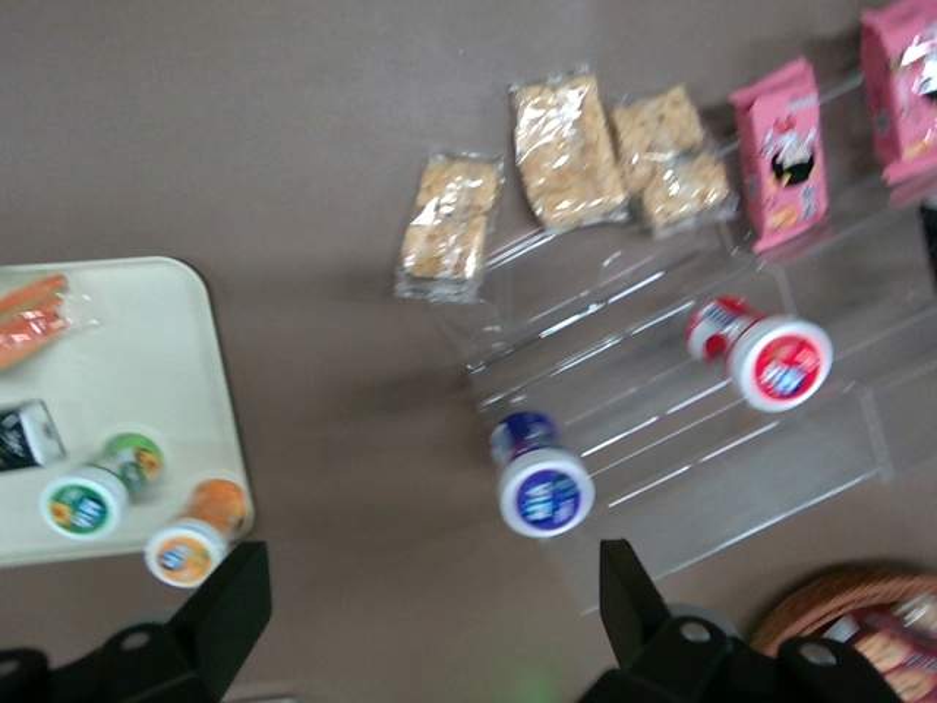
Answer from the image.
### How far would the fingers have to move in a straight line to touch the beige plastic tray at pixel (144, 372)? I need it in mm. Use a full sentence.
The gap between the jaw tips and the beige plastic tray is about 424 millimeters.

